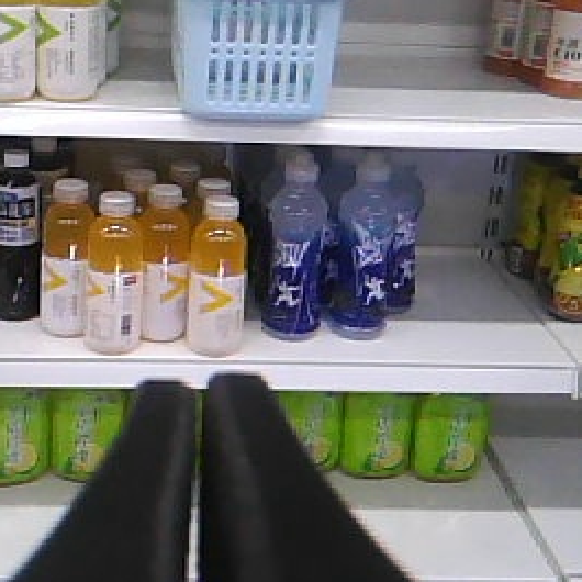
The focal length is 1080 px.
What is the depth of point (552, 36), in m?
1.293
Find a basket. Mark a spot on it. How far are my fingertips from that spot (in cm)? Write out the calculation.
Where the fingertips would meet: at (200, 452), depth ≈ 12.0 cm
Basket: at (258, 9), depth ≈ 107.7 cm
Forward = object depth − fingertip depth = 107.7 − 12.0 = 95.7 cm
Right of the fingertips ≈ 6.0 cm
Down from the fingertips ≈ -20.0 cm
Total distance = √(forward² + right² + down²) = √(95.7² + 6.0² + (-20.0)²) = 98.0 cm
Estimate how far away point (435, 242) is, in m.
1.607
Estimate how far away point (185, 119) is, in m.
1.142
